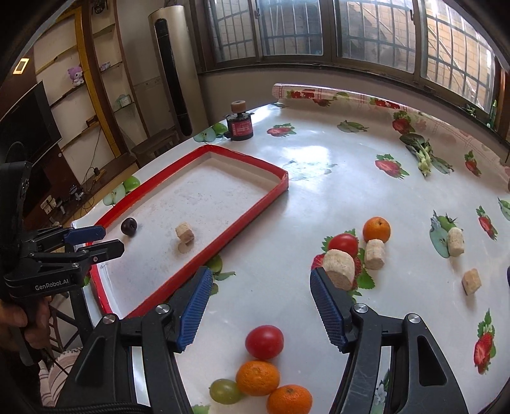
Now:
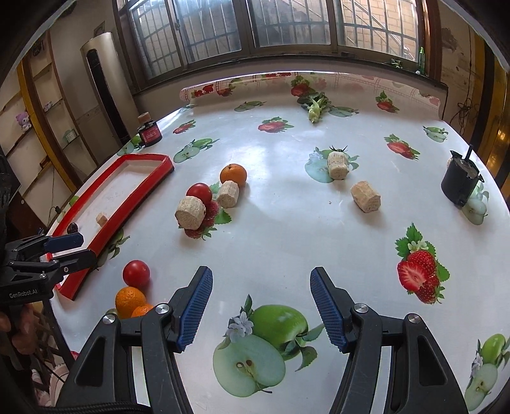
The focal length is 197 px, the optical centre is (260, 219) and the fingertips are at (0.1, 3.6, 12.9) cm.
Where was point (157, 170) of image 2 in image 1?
[276, 189]
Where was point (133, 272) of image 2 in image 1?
[266, 343]
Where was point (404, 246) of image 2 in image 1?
[481, 329]
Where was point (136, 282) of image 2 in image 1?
[269, 356]
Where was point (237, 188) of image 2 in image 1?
[385, 250]
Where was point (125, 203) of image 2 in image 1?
[234, 225]
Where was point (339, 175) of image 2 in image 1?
[455, 254]
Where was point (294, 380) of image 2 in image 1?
out of view
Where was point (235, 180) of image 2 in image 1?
[383, 240]
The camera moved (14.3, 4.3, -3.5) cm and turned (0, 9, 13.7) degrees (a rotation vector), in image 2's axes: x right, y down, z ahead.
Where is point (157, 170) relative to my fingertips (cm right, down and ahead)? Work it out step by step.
Match in image 1: (276, 189)
Lens distortion: too large to triangulate
Estimated depth ≈ 28.8 cm
Right of the camera ≈ -17.1 cm
Down from the camera ≈ -8.2 cm
From the fingertips = (right, down, depth) - fingertips = (-17.1, -8.2, 28.8) - (0.1, 3.6, 12.9) = (-17.2, -11.8, 15.9) cm
Is that point where the fingertips would close? no
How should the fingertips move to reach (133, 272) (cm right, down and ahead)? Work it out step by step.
Match in image 1: (266, 343)
Lens distortion: too large to triangulate
Estimated depth ≈ 16.8 cm
Right of the camera ≈ -13.2 cm
Down from the camera ≈ 5.6 cm
From the fingertips = (right, down, depth) - fingertips = (-13.2, 5.6, 16.8) - (0.1, 3.6, 12.9) = (-13.3, 2.0, 3.9) cm
Is that point where the fingertips would close? no
